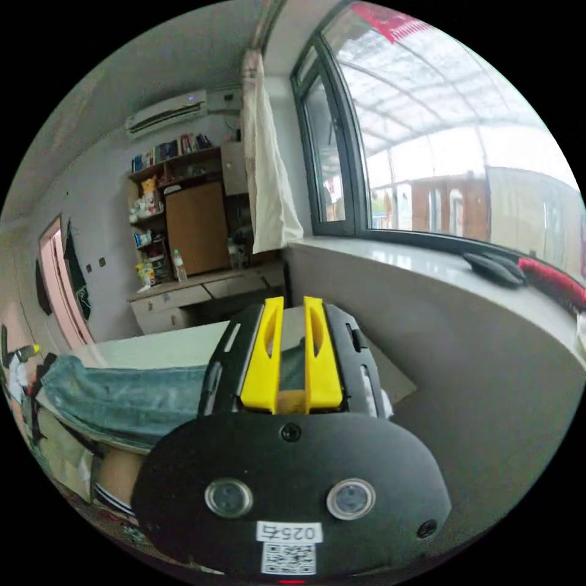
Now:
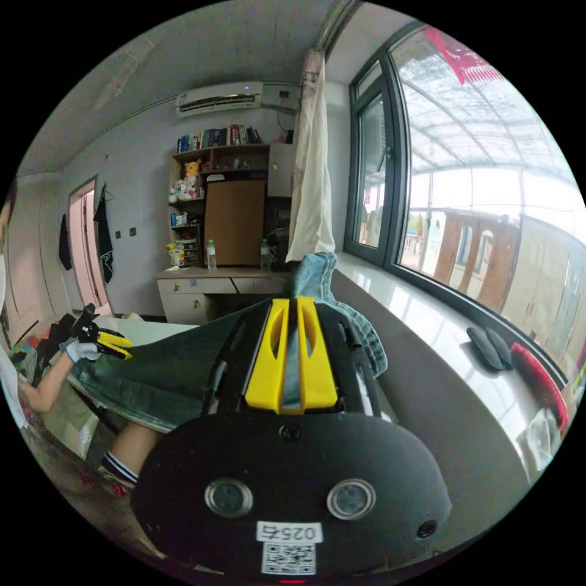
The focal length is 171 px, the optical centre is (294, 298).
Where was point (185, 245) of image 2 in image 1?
[153, 263]
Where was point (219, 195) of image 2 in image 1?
[178, 205]
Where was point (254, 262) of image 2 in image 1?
[224, 263]
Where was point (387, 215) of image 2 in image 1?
[348, 187]
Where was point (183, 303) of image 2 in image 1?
[160, 322]
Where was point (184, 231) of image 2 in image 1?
[150, 249]
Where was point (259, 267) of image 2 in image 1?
[230, 267]
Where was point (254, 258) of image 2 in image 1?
[223, 260]
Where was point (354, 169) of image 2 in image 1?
[308, 153]
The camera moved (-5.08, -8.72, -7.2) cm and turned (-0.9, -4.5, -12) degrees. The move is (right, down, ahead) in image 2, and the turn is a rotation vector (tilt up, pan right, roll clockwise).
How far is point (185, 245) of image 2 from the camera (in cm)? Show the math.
In image 1: (153, 263)
Lens distortion: too large to triangulate
Depth ≈ 147.3 cm
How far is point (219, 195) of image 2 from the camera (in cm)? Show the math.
In image 1: (178, 205)
Lens distortion: too large to triangulate
Depth ≈ 123.0 cm
